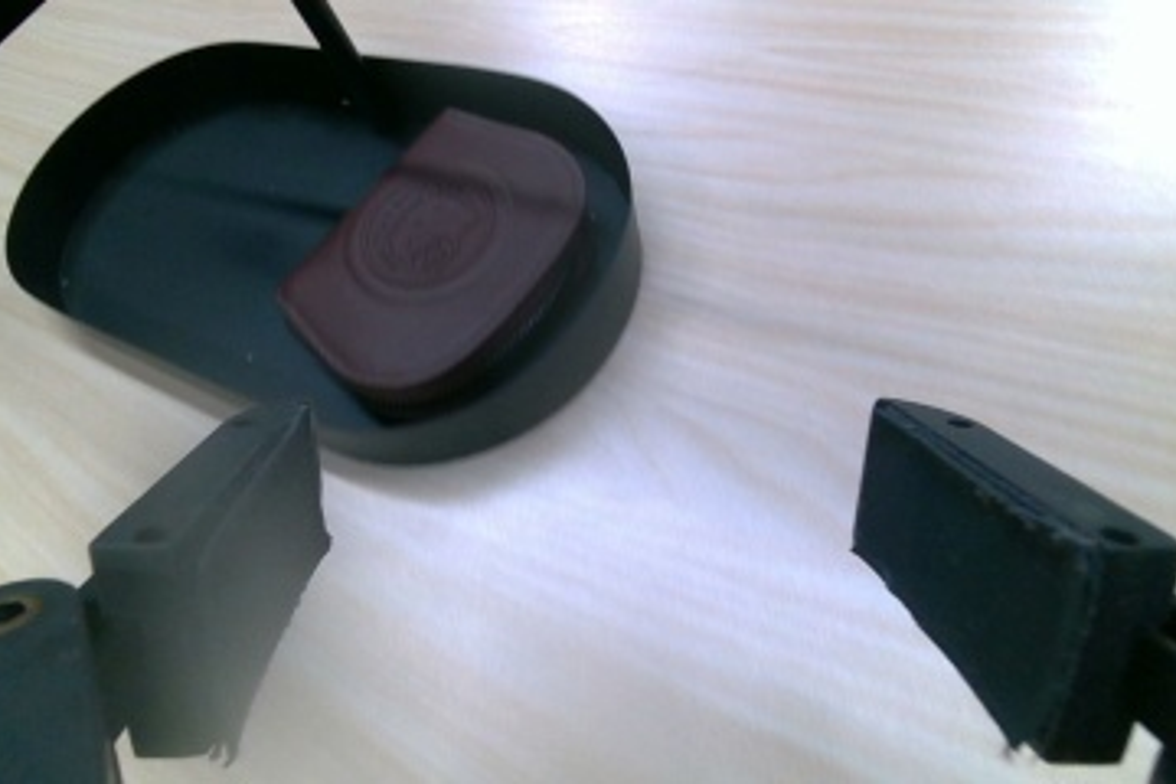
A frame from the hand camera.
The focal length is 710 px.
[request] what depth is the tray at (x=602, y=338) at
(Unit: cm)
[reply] 22.6
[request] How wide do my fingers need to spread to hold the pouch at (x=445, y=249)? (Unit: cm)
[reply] 10.7
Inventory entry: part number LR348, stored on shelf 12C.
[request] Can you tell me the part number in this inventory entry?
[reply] LR348
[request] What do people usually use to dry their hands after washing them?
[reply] A towel
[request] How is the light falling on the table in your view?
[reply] There is a bright glare on the table toward the top of the view.
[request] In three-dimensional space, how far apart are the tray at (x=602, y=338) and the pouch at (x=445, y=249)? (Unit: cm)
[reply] 6.0
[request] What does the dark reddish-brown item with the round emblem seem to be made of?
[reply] It seems to be made of leather or a leather-like material.
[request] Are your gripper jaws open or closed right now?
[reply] Open
